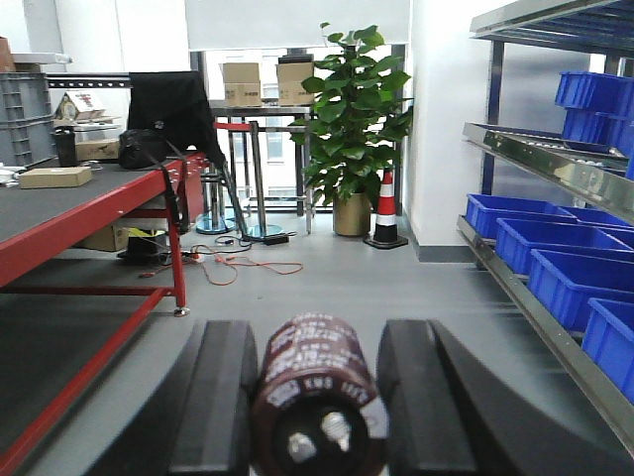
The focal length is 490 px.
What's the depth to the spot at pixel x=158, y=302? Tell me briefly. Roughly 8.3 feet from the viewpoint.
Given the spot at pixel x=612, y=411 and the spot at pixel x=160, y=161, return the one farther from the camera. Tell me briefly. Probably the spot at pixel x=160, y=161.
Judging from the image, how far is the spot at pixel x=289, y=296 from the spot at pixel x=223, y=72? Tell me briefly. About 5.0 feet, straight-line.
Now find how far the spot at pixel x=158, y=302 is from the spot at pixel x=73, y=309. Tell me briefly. Roughly 1.3 feet.
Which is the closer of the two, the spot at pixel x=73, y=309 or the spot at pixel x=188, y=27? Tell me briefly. The spot at pixel x=73, y=309 is closer.
